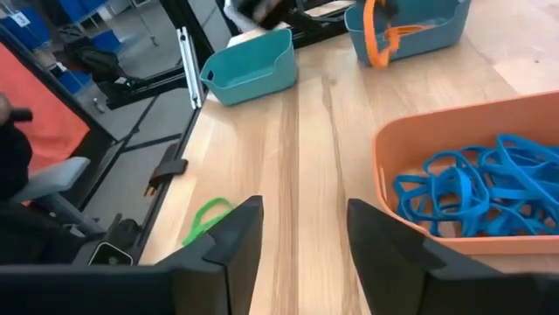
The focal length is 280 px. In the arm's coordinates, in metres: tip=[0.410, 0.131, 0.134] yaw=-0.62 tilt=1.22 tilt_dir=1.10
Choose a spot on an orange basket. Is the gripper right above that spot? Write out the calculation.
Orange basket: at (420, 135)
Spot straight below the gripper: below the picture
Offset right in the picture ≈ 0.076 m
Offset up in the picture ≈ 0.121 m
Picture right, in the arm's axes = (cos(yaw), sin(yaw)) = (cos(-0.62), sin(-0.62)) = (0.814, -0.581)
Picture up, in the arm's axes = (-sin(yaw), cos(yaw)) = (0.581, 0.814)
Move = offset right × picture right + offset up × picture up = 0.076 × (0.814, -0.581) + 0.121 × (0.581, 0.814) = (0.132, 0.054) m
Goal = tip + move = (0.410, 0.131) + (0.132, 0.054) = (0.542, 0.185) m
Length of the move = √(0.132² + 0.054²) = 0.143 m
Lined up (within 0.02 m)? 0.143 ≥ 0.02, so no
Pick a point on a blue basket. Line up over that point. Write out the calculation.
Blue basket: at (443, 13)
Spot straight below the gripper: below the picture
Offset right in the picture ≈ 0.199 m
Offset up in the picture ≈ 0.382 m
Picture right, in the arm's axes = (cos(yaw), sin(yaw)) = (cos(-0.62), sin(-0.62)) = (0.814, -0.581)
Picture up, in the arm's axes = (-sin(yaw), cos(yaw)) = (0.581, 0.814)
Move = offset right × picture right + offset up × picture up = 0.199 × (0.814, -0.581) + 0.382 × (0.581, 0.814) = (0.384, 0.195) m
Goal = tip + move = (0.410, 0.131) + (0.384, 0.195) = (0.794, 0.326) m
Length of the move = √(0.384² + 0.195²) = 0.431 m
Lined up before moving (within 0.02 m)? 0.431 ≥ 0.02, so no
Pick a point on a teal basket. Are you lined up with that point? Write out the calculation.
Teal basket: at (249, 71)
Spot straight below the gripper: below the picture
Offset right in the picture ≈ -0.116 m
Offset up in the picture ≈ 0.419 m
Picture right, in the arm's axes = (cos(yaw), sin(yaw)) = (cos(-0.62), sin(-0.62)) = (0.814, -0.581)
Picture up, in the arm's axes = (-sin(yaw), cos(yaw)) = (0.581, 0.814)
Move = offset right × picture right + offset up × picture up = -0.116 × (0.814, -0.581) + 0.419 × (0.581, 0.814) = (0.149, 0.408) m
Goal = tip + move = (0.410, 0.131) + (0.149, 0.408) = (0.559, 0.539) m
Length of the move = √(0.149² + 0.408²) = 0.434 m
Lined up (within 0.02 m)? 0.434 ≥ 0.02, so no
